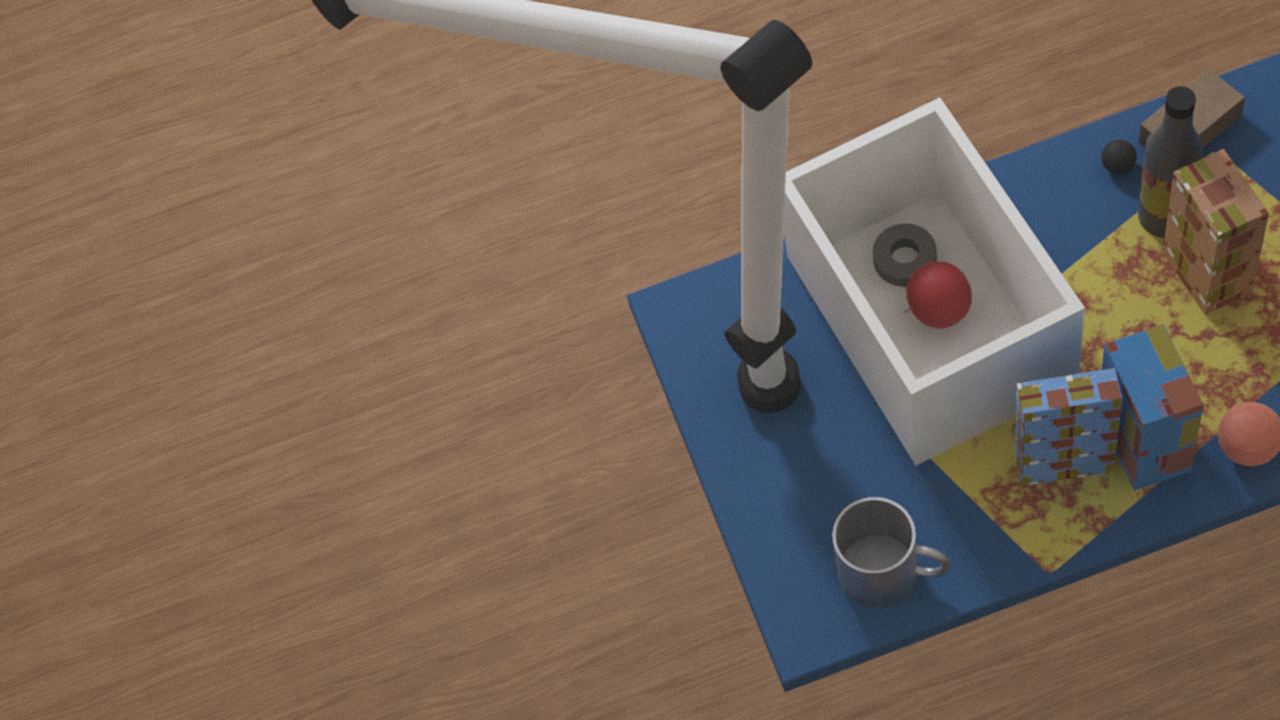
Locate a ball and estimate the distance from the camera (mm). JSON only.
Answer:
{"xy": [1250, 434], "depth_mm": 2323}

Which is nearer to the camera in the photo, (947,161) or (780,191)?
(780,191)

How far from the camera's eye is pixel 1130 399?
2.26 m

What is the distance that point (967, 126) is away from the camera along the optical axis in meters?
3.61

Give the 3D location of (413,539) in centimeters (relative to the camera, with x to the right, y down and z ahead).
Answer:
(-34.2, 27.1, 340.3)

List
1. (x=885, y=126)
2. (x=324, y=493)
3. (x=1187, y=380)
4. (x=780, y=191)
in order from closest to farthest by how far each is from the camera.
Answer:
1. (x=780, y=191)
2. (x=1187, y=380)
3. (x=885, y=126)
4. (x=324, y=493)

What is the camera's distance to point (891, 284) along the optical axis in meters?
2.53

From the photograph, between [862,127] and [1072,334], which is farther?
[862,127]

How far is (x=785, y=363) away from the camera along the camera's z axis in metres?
2.47

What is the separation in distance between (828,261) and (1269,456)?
19.63 inches

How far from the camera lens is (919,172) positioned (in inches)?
99.32

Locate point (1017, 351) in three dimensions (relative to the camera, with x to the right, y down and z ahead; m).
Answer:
(0.386, -0.009, 2.309)

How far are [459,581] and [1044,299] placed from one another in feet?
4.17

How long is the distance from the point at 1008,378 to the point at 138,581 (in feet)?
5.28

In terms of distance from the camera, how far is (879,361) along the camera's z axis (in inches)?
92.61

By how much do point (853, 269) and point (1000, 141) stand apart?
112.6 centimetres

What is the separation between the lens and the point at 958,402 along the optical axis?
2345 mm

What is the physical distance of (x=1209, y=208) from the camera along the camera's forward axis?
2.33 meters
